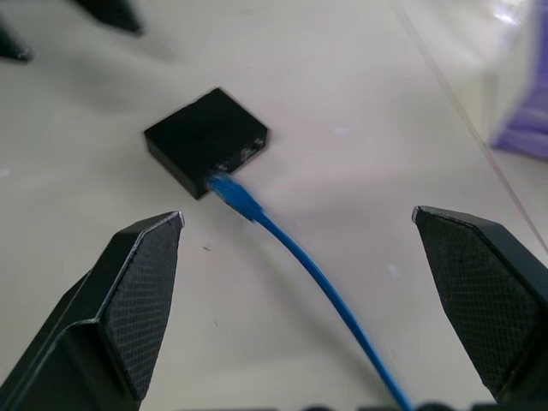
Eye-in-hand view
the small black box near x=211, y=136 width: 61 millimeters.
